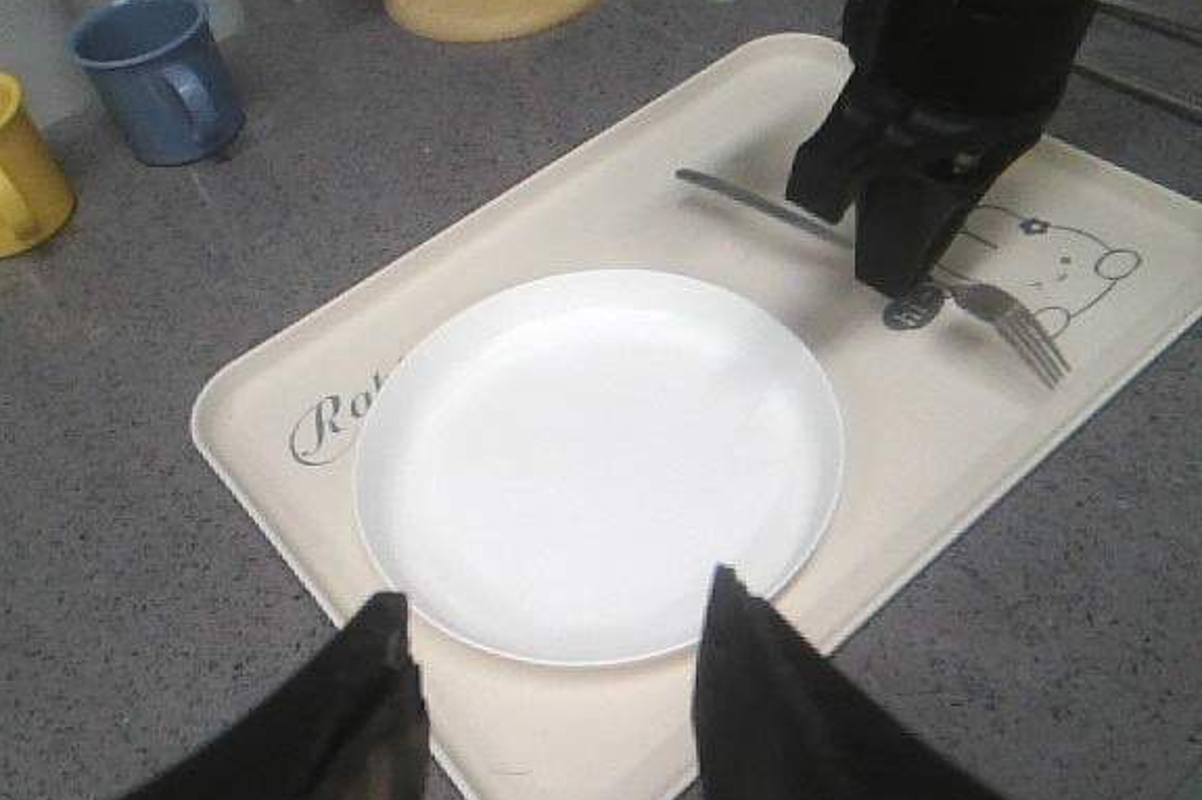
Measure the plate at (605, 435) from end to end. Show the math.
True span ≈ 18.2 cm
Endpoints: (354, 467), (841, 467)
Span in the image = 841 - 354 = 487 px
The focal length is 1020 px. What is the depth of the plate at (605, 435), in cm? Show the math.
Distance from the camera = focal length * true span / span in the image = 1020 * 18.2 / 487 = 38.1 cm
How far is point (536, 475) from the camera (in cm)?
39.7
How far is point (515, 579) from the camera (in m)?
0.370
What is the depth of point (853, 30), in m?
0.336
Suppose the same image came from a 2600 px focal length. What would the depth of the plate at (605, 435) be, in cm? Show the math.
Distance from the camera = focal length * true span / span in the image = 2600 * 18.2 / 487 = 97.2 cm
